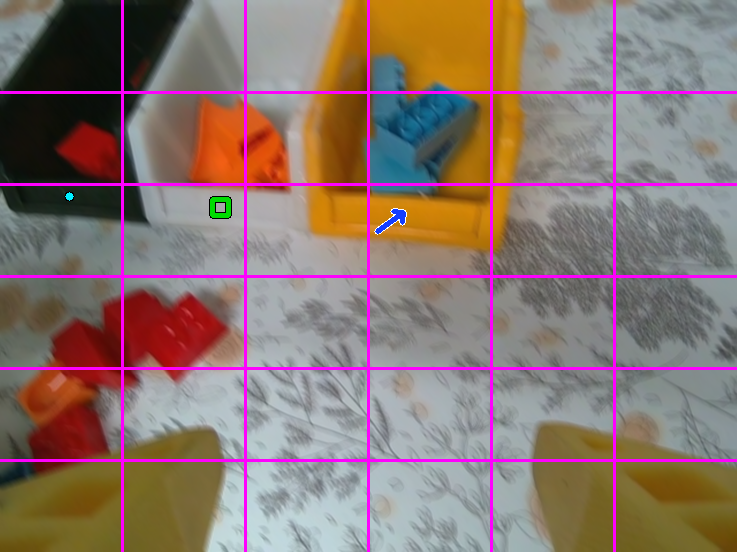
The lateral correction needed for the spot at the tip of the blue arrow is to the right.
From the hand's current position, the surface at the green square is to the left.
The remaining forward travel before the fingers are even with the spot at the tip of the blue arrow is 194 millimetres.
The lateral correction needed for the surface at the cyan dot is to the left.
